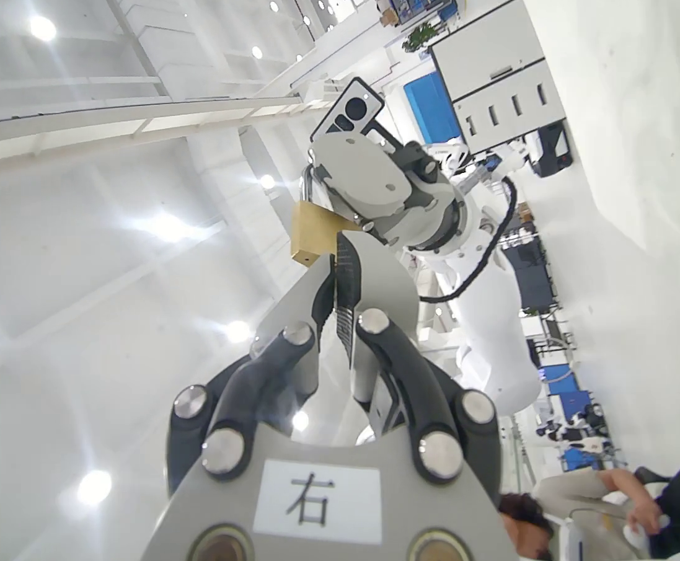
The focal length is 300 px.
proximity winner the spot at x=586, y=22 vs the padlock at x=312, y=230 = padlock at x=312, y=230
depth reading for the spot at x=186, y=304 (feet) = 9.8
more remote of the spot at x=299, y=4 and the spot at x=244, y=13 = spot at x=299, y=4
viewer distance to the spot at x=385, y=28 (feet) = 13.3
